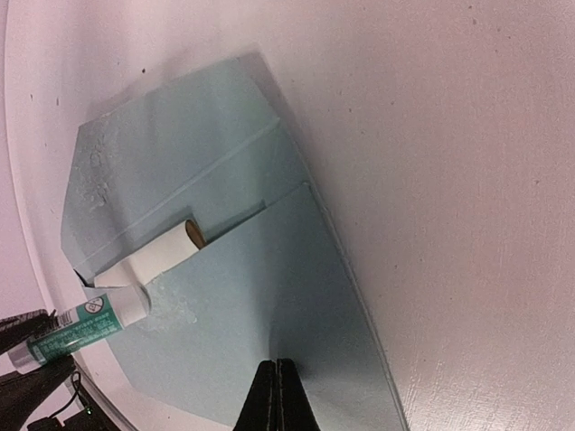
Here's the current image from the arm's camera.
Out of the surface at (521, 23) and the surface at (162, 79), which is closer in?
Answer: the surface at (521, 23)
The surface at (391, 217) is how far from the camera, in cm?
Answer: 6.4 centimeters
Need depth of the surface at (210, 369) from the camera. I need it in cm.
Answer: 12.2 centimeters
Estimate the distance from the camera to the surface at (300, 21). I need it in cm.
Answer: 6.3 centimeters
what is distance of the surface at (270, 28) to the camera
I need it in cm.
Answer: 6.8 centimeters
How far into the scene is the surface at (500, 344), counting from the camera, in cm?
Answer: 5.5 centimeters
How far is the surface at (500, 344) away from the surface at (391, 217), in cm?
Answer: 4.0 centimeters
